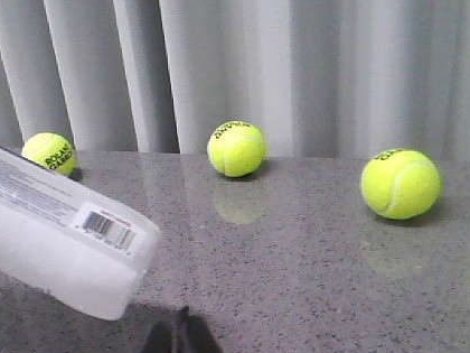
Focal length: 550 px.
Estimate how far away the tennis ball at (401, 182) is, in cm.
49.5
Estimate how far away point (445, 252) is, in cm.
46.8
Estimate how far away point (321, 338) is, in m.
0.39
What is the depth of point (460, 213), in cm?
52.2
